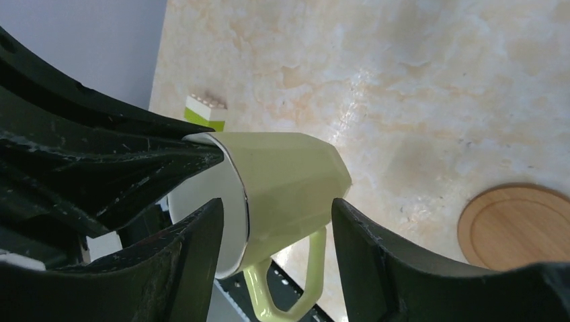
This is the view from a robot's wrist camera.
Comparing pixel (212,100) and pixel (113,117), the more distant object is pixel (212,100).
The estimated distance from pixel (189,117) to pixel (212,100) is 4.6 cm.
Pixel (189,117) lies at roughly 46.1 cm from the camera.
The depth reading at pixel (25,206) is 11.0 cm.
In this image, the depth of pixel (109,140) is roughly 12.8 cm.
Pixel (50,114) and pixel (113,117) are 3.2 cm apart.
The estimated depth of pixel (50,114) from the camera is 10.8 cm.
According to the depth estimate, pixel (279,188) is 15.2 cm from the camera.
